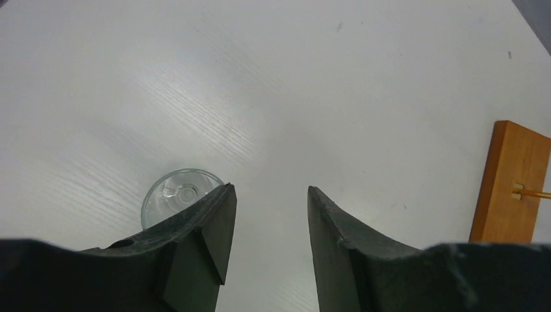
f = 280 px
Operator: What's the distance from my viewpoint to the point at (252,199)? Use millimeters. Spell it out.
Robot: Three hundred forty-three millimetres.
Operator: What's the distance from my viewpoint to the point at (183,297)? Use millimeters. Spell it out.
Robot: Seventy-three millimetres.
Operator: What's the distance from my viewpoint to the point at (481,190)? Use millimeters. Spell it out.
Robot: Four hundred fifty-eight millimetres.
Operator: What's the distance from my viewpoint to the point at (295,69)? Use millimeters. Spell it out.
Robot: Three hundred fifty-three millimetres.
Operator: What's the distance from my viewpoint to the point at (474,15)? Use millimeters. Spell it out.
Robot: Four hundred thirty-nine millimetres.
